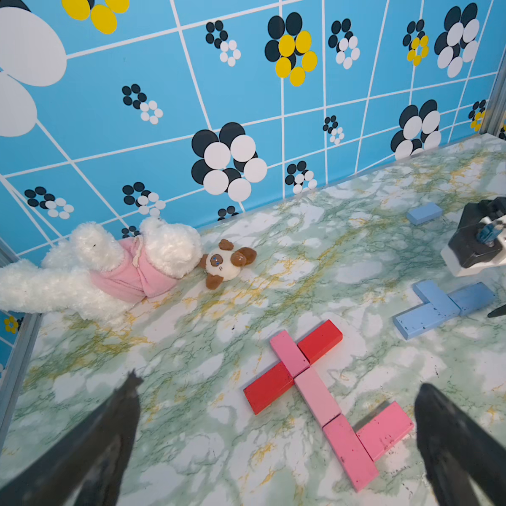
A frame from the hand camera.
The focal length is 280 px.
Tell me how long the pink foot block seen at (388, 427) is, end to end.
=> 2.3 inches.
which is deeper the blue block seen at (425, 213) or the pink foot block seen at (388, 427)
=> The blue block.
